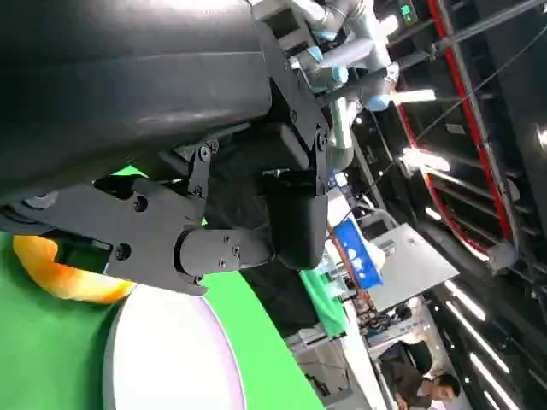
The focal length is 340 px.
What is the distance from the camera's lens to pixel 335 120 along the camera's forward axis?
153.9 centimetres

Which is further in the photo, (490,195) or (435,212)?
(435,212)

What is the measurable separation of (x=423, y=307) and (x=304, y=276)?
518.5 centimetres

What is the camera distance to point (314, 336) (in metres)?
1.059

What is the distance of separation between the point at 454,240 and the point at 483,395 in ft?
8.332

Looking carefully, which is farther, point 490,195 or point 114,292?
point 490,195

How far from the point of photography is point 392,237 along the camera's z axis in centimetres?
170.0

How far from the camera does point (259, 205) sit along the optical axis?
94.8cm

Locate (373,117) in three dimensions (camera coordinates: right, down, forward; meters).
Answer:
(1.662, -1.550, 5.840)

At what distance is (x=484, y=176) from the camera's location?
5.106m

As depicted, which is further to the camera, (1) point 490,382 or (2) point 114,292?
(1) point 490,382

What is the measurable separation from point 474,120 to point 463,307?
2.978 m

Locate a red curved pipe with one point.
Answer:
(466,102)

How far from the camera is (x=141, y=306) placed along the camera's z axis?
30.5cm

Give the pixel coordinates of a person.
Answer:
(432,389)

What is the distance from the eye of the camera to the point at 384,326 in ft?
17.767

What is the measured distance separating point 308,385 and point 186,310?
0.455 m

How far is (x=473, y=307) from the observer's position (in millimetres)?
5300

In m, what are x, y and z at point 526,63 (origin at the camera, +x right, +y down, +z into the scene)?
(2.545, -1.473, 3.416)
